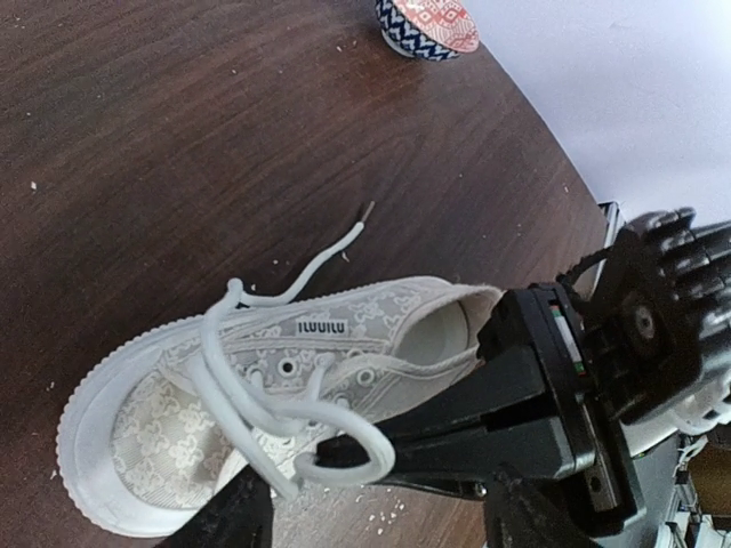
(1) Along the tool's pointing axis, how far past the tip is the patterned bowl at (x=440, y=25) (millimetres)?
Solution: 369
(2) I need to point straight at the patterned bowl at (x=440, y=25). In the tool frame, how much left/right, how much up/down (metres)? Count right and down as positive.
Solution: 0.065, -0.200
